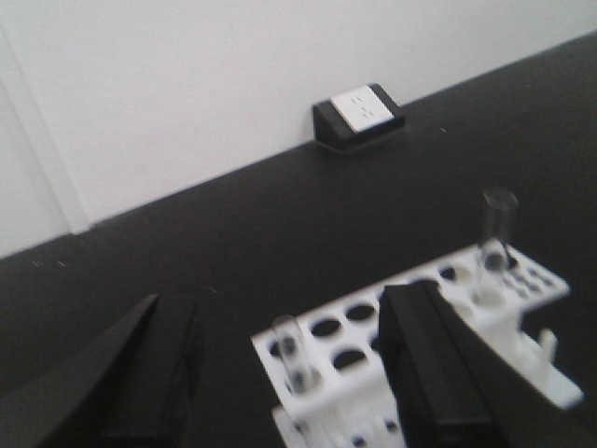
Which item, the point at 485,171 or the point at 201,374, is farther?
the point at 485,171

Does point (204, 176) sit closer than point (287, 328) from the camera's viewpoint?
No

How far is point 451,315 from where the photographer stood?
103mm

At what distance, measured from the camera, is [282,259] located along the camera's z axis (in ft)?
1.842

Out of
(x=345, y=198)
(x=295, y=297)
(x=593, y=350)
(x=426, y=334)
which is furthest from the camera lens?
(x=345, y=198)

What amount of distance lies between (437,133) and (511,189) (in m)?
0.217

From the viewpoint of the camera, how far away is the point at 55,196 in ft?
2.197

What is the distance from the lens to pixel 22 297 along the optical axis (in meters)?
0.577

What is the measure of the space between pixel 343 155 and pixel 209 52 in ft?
0.904

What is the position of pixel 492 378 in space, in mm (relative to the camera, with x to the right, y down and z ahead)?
(36, 31, 82)

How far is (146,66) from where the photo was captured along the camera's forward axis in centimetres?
66.8

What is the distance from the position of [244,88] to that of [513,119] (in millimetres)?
469

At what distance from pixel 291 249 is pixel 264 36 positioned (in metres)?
0.367

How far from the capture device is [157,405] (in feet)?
0.263

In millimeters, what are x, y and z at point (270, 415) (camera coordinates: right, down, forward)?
(-14, 176, 379)

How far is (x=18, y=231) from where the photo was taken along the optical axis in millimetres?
665

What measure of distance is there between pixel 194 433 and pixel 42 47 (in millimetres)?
507

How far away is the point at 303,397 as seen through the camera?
0.282m

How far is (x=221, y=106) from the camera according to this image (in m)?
0.749

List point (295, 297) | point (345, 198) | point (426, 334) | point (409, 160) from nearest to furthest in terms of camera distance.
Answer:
point (426, 334) < point (295, 297) < point (345, 198) < point (409, 160)

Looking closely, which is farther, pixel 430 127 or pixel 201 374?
pixel 430 127

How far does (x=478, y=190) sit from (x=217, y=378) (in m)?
0.423

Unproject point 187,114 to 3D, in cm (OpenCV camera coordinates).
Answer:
(-16.0, -14.0, 72.5)
